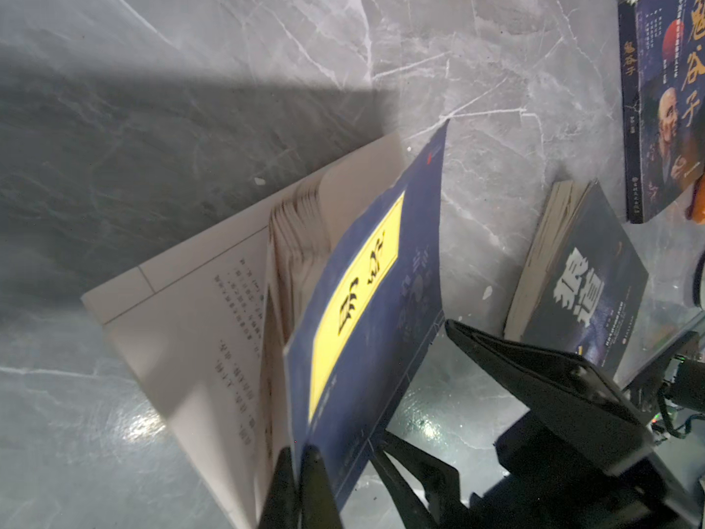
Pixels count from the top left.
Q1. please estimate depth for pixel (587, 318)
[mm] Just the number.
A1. 368

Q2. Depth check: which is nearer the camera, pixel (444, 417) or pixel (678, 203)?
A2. pixel (444, 417)

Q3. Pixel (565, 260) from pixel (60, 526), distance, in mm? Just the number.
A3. 387

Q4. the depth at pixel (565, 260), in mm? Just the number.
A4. 318

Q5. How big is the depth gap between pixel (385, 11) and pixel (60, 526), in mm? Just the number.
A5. 79

